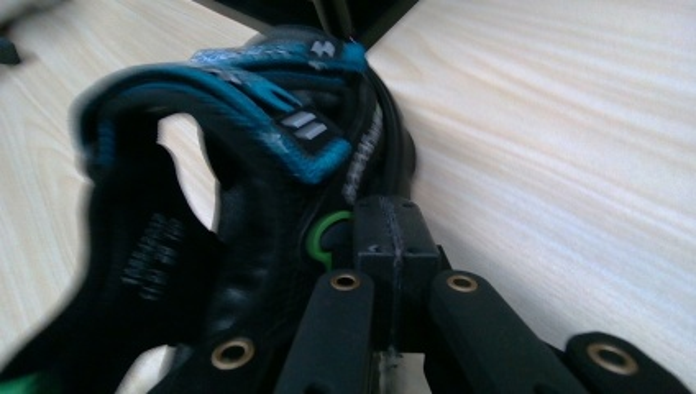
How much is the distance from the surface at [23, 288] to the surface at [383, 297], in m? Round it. They're about 0.22 m apart.
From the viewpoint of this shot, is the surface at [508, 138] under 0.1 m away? No
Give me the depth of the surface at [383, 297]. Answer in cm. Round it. It's 7 cm away.
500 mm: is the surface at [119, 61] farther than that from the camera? No
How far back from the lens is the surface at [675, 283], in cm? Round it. The depth is 12 cm.
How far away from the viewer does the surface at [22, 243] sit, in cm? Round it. The surface at [22, 243] sits about 21 cm away.
